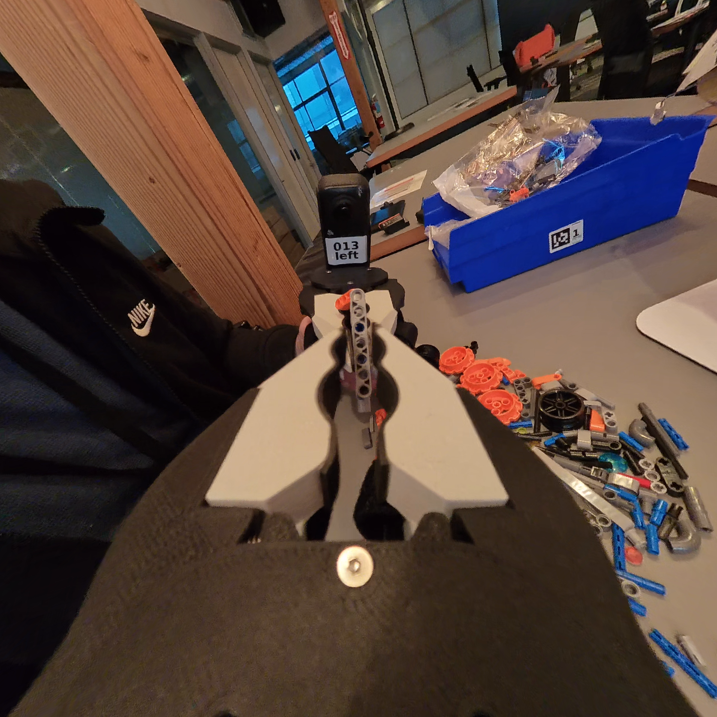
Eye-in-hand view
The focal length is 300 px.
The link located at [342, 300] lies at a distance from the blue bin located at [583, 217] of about thirty-seven centimetres.
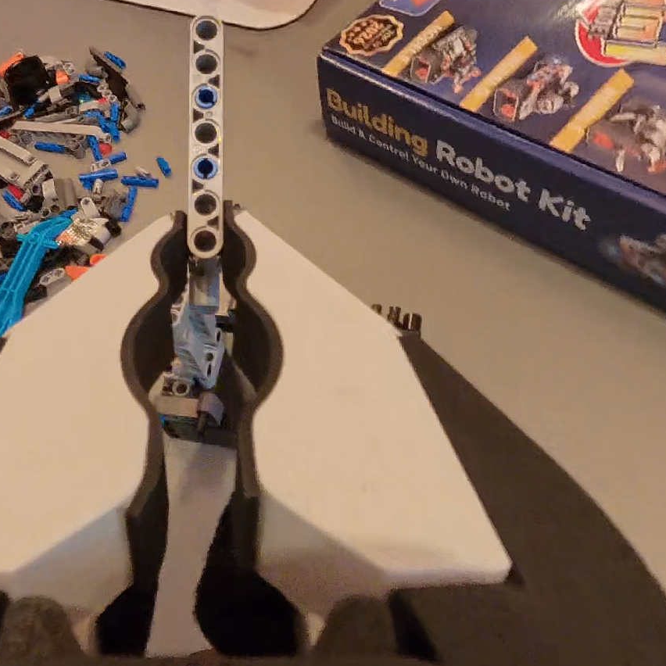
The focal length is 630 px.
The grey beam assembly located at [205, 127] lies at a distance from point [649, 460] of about twenty-two centimetres.
